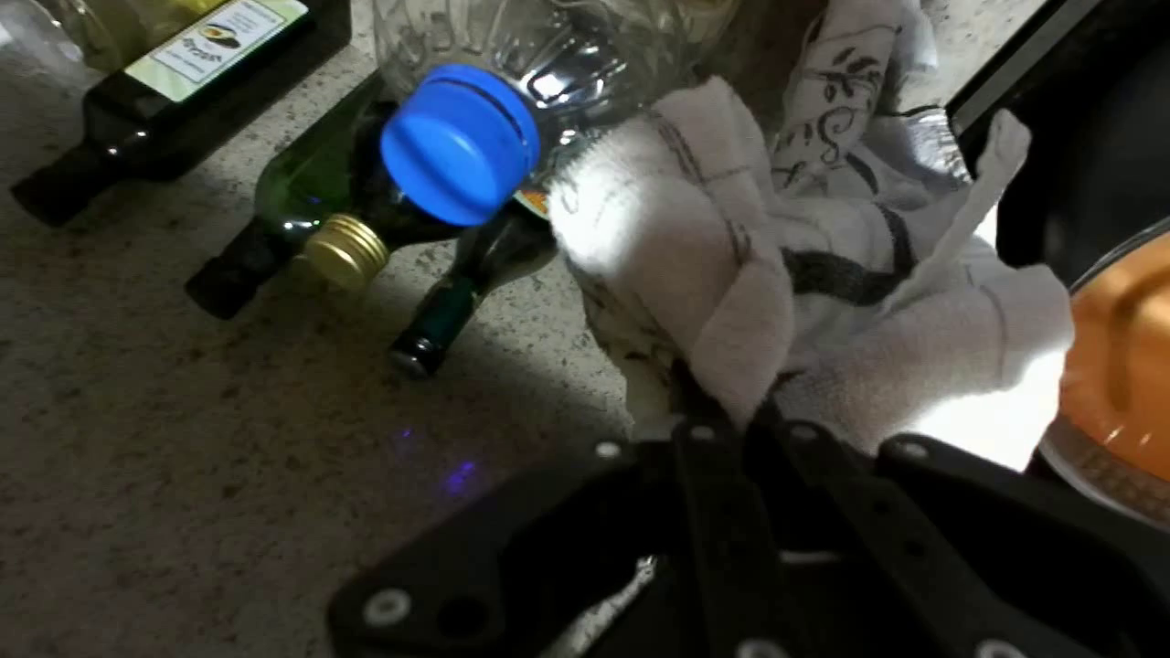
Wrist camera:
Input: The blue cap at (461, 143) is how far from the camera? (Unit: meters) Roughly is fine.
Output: around 0.18 meters
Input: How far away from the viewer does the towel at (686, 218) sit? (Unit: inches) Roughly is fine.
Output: around 6 inches
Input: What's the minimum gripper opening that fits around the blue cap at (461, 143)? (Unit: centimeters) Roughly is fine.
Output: around 4 centimeters
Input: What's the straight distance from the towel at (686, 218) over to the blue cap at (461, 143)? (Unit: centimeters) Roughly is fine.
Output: around 7 centimeters
